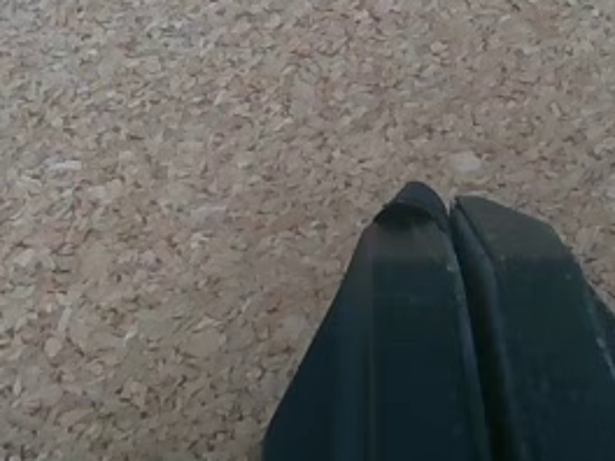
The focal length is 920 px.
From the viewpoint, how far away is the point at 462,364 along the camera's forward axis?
0.237ft

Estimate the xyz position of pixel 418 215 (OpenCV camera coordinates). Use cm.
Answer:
(1.2, -0.2, 9.6)

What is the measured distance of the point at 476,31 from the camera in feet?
0.403

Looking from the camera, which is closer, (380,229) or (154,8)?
(380,229)

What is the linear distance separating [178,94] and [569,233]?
0.174ft

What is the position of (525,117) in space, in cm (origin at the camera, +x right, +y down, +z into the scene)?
(2.8, -1.4, 11.5)

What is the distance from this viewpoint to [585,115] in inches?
4.49

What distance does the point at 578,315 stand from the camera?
0.076m

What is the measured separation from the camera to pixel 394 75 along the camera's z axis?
0.393 feet

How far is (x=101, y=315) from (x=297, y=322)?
2.2 cm

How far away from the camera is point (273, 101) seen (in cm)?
11.9

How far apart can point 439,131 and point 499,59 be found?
0.015 meters

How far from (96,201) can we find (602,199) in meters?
0.061

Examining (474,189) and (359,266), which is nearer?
(359,266)

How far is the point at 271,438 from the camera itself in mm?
79

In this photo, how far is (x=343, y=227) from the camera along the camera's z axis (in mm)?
108

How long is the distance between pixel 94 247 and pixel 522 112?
0.055 meters

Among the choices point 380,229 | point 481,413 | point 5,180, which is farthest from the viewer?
point 5,180

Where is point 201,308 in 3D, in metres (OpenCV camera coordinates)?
(-0.012, 0.008, 0.103)

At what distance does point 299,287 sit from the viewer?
10.4cm

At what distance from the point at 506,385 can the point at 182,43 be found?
7.5cm

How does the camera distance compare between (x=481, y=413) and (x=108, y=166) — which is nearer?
(x=481, y=413)

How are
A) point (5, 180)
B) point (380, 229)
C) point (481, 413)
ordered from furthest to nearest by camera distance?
point (5, 180)
point (380, 229)
point (481, 413)
